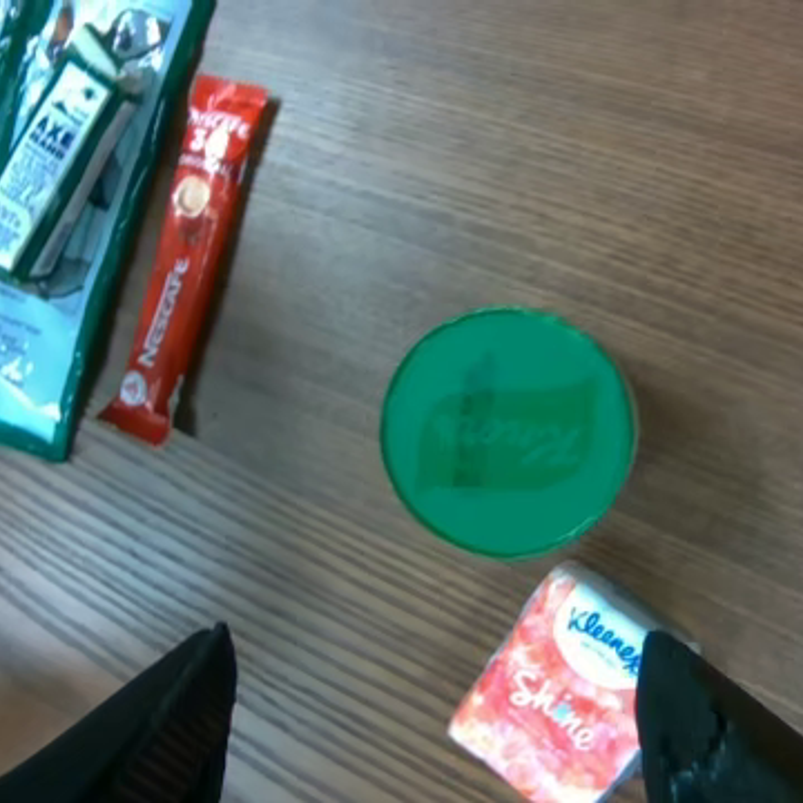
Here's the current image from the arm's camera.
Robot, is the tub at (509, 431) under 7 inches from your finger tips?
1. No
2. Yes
2.
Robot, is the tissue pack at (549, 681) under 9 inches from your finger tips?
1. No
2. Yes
2.
